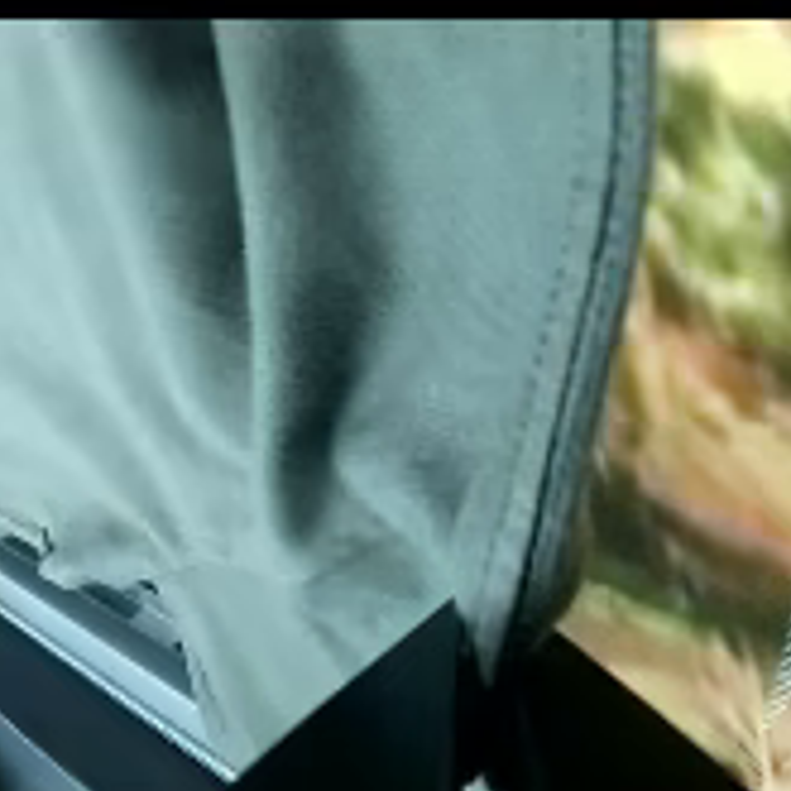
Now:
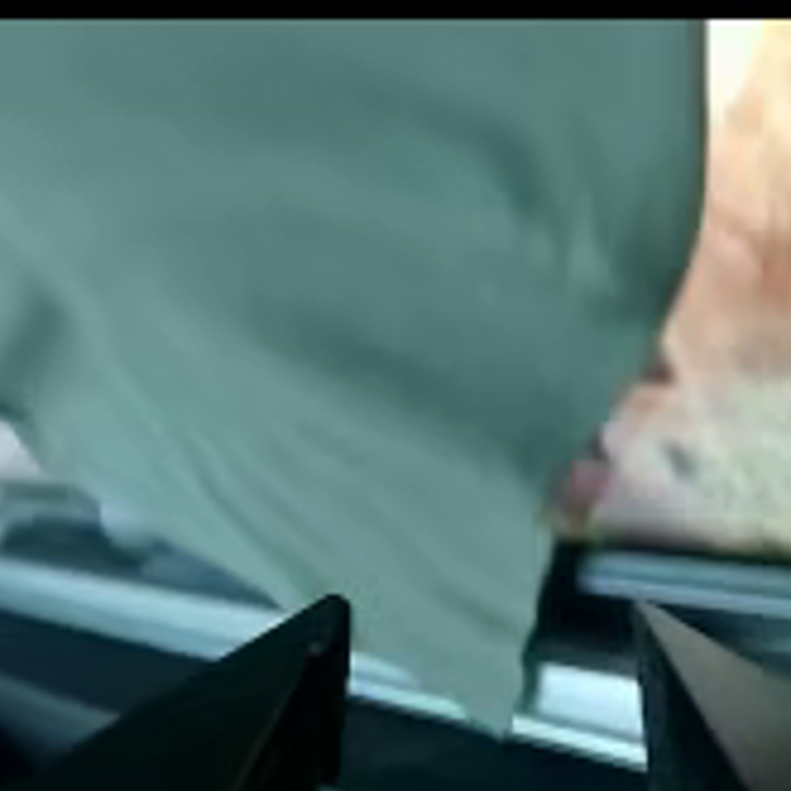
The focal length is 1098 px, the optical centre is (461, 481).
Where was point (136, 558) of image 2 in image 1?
[152, 644]
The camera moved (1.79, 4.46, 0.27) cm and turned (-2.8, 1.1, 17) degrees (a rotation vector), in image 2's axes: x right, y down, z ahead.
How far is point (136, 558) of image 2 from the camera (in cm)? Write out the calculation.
Same point in image 1: (152, 644)
Lens distortion: small
Without the rotation = (152, 644) rotated by (2.8, -1.1, -17) degrees = (185, 677)
Parallax in y = 677 - 558 = 119 px
Pixels from centre = 677 - 481 = 196 px
Depth = (focal length * move down - pixels from centre * move ahead) / parallax = (1098 * 4.46 - 196 * 0.27) / 119 = (4897.08 - 52.92) / 119 = 4844.16 / 119 = 40.7 cm
